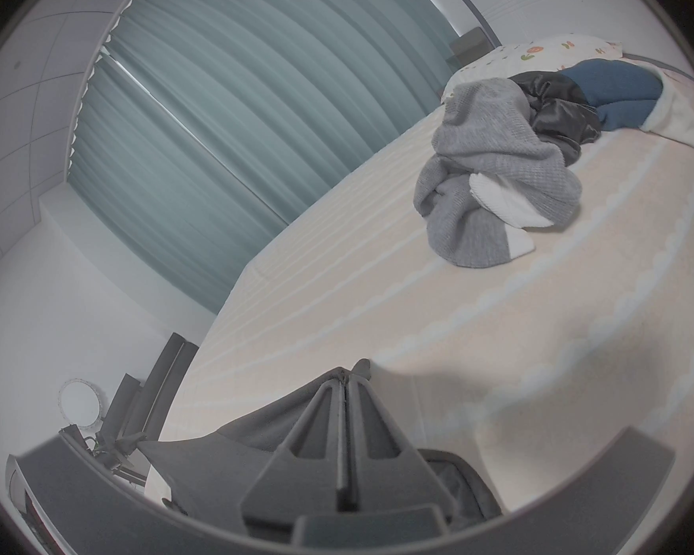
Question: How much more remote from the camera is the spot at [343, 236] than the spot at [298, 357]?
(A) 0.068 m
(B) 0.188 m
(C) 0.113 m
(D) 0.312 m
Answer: (B) 0.188 m

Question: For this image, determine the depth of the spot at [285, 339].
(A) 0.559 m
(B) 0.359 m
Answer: (B) 0.359 m

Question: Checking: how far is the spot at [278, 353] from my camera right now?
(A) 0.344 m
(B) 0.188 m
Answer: (A) 0.344 m

